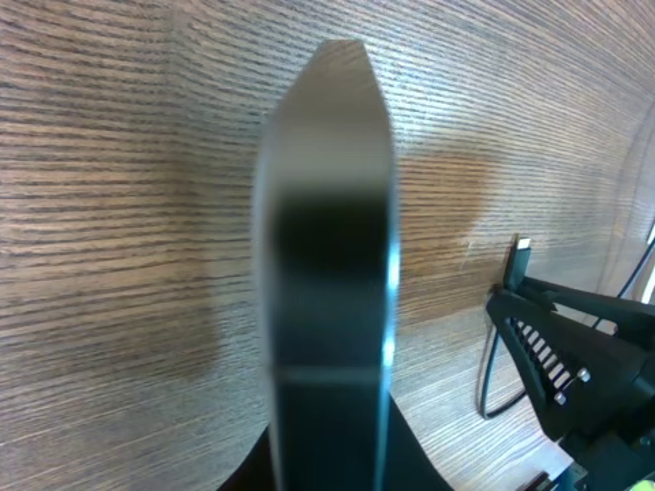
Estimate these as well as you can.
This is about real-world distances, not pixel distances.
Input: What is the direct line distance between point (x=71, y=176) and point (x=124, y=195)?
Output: 1.2 cm.
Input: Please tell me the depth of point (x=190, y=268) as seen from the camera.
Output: 13.0 cm.
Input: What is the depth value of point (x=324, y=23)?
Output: 12.6 cm.
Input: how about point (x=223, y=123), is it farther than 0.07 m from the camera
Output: Yes.
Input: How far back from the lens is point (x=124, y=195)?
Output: 11.2 cm.
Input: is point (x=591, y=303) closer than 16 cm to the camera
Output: No.
